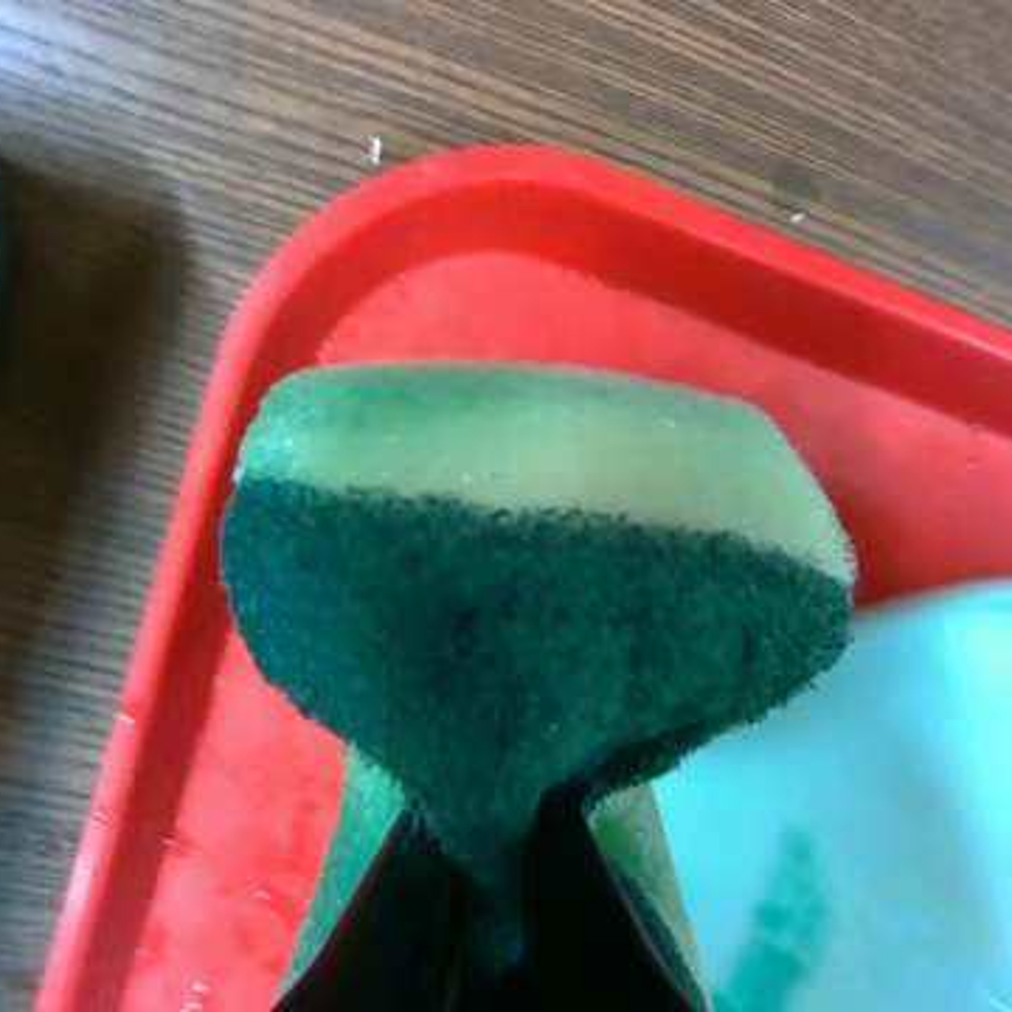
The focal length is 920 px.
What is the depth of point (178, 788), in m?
0.159
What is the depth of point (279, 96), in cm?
14.6
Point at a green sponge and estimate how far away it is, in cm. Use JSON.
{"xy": [541, 574], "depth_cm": 7.5}
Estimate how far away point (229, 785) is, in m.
0.162
